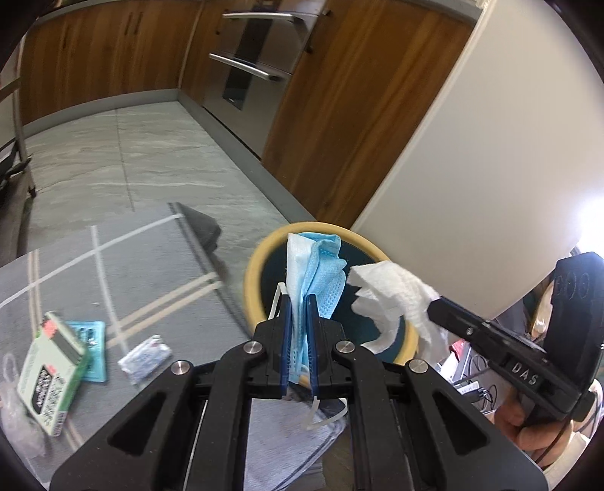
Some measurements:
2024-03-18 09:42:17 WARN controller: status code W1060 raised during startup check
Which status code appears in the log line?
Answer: The status code in the log line is W1060.
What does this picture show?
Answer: A gripper holds a blue face mask above a round bin beside a table covered with a checked cloth, in a room with wooden cabinets.
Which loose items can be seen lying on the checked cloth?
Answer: A green and white box, a teal packet, a small clear-wrapped packet and a clear plastic bag
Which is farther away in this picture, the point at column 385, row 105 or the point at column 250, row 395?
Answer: The point at column 385, row 105.
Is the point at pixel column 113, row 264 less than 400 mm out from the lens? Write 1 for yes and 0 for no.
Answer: 1
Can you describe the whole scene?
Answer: A black gripper holds a blue face mask over a round bin with a yellowish rim, while another gripper on the right holds a crumpled white tissue. On the left, a grey checked cloth has a few small packages on it. Wooden cabinets, a built-in oven and a grey tiled floor are in the background.
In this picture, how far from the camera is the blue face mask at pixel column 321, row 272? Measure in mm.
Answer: 128 mm.
